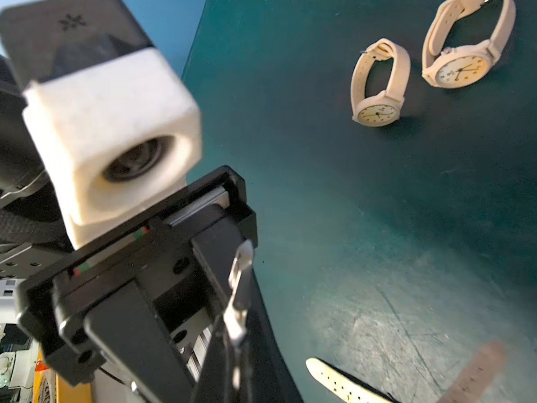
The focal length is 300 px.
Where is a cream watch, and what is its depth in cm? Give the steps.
Position in the image: (454, 67)
Edges: (435, 17), (503, 47)
Span in the image = √((503 - 435)² + (47 - 17)²) = 74 px
True span ≈ 5.0 cm
Depth = focal length · true span / span in the image = 300 · 5.0 / 74 = 20.3 cm
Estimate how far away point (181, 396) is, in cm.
10.6
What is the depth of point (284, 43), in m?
0.40
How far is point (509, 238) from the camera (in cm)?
17.7
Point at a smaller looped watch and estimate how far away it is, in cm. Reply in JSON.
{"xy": [376, 110], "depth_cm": 23.9}
